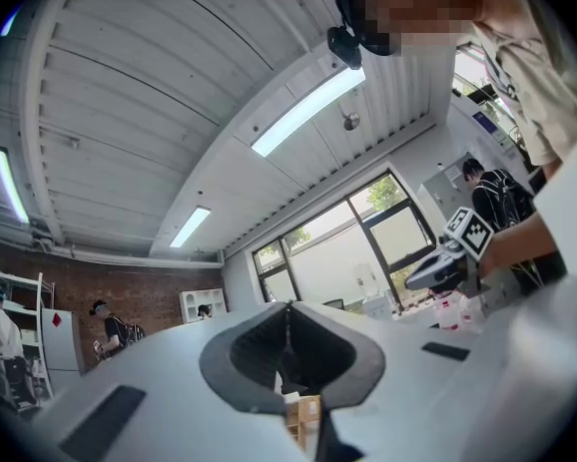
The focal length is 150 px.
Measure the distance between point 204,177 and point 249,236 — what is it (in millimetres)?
1941

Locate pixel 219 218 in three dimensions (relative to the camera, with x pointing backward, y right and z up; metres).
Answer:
(-2.614, -1.280, 0.235)

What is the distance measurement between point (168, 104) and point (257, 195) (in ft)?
5.701

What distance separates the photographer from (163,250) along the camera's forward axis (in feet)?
9.428

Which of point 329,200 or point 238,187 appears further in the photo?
point 329,200

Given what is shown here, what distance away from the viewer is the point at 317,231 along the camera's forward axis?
3.039 m

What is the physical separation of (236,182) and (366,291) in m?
2.390

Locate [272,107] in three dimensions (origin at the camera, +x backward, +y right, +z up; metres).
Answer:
(-1.241, -0.161, 1.244)

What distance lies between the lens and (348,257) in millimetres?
2628

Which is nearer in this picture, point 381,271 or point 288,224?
point 381,271

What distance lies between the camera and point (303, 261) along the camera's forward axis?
10.194 feet

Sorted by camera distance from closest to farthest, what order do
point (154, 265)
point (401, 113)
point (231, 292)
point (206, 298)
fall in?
point (401, 113) → point (154, 265) → point (206, 298) → point (231, 292)

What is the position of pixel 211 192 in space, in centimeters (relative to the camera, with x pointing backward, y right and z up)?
(-198.7, -111.9, 56.0)

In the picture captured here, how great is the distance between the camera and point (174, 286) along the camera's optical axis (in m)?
2.816

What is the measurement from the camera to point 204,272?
360.2 cm

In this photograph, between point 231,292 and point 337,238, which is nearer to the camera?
point 337,238

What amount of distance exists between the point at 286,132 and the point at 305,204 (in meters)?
1.640

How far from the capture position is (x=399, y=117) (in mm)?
1700

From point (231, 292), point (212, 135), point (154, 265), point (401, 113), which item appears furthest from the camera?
point (231, 292)

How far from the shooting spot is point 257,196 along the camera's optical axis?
2.446 meters

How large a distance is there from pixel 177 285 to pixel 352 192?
4.290m

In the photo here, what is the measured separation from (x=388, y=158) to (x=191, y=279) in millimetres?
4907

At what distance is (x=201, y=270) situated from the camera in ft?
11.659
